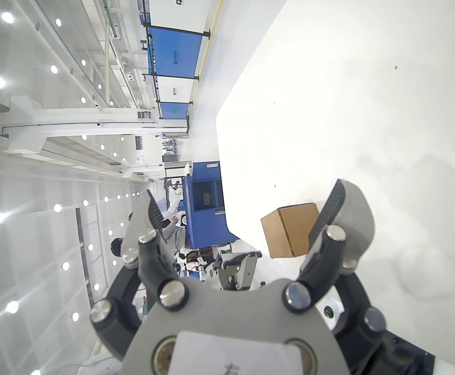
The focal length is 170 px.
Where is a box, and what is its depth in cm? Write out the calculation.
Position in the image: (289, 231)
Edge pixels: (287, 206), (297, 256)
Span in pixels = √((297 − 287)² + (256 − 206)²) = 51 px
Actual span ≈ 8.5 cm
Depth = focal length × actual span ÷ span in pixels = 170 × 8.5 ÷ 51 = 28.3 cm
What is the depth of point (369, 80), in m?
0.224
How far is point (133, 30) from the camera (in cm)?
403.0
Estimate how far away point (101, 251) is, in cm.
467.4
